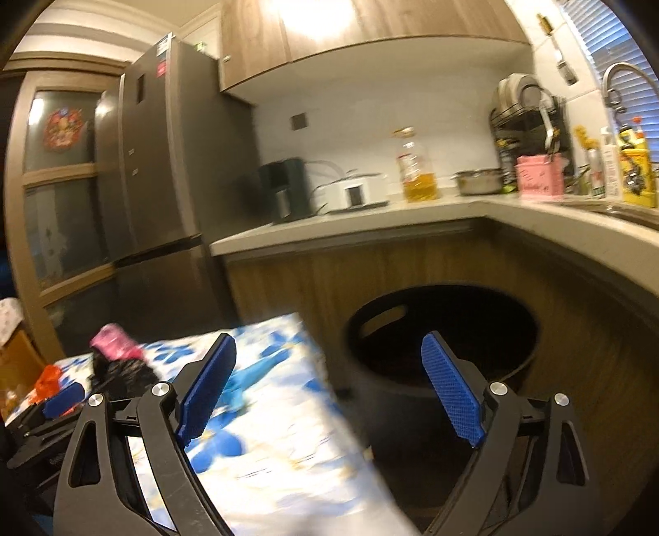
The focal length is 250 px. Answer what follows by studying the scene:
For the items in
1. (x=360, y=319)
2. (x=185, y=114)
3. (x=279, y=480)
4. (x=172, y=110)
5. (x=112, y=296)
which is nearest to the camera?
(x=279, y=480)

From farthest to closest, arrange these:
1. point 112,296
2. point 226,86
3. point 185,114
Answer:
point 112,296
point 226,86
point 185,114

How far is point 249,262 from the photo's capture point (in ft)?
3.019

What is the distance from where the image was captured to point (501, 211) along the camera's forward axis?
1.714 ft

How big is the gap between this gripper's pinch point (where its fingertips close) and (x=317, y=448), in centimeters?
16.2

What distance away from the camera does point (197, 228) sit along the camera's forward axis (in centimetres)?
85.4

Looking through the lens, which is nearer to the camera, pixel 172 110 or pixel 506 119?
pixel 172 110

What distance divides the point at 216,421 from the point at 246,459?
74mm

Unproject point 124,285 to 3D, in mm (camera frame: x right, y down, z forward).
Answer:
(-1072, 84, 1021)

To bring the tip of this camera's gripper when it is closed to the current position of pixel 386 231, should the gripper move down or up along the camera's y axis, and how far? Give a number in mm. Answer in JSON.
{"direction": "up", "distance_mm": 154}

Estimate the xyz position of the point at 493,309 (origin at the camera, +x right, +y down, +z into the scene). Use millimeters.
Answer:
(222, 54, 288)

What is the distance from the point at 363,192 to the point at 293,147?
0.584 m

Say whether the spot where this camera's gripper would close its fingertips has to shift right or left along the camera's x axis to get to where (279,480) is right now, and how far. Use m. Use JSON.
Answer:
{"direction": "left", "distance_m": 0.045}

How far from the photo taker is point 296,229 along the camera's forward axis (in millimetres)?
825

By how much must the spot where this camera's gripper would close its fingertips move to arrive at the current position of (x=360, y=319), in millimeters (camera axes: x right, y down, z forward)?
(40, 27, 192)

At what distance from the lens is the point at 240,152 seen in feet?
3.763

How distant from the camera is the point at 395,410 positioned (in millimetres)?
175

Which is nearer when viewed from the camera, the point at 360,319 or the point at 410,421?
the point at 410,421

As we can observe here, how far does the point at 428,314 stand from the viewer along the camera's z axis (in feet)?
1.176

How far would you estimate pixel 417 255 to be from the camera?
2.517 feet

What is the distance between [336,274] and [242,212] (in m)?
0.598

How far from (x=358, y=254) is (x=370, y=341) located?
1.633 feet

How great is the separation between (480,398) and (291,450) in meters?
0.216

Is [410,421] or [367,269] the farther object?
[367,269]

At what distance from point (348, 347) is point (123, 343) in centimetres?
42.3

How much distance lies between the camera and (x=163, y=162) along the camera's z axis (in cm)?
73.8

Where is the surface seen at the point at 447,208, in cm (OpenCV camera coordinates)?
(35.5, -18.1, 68.4)
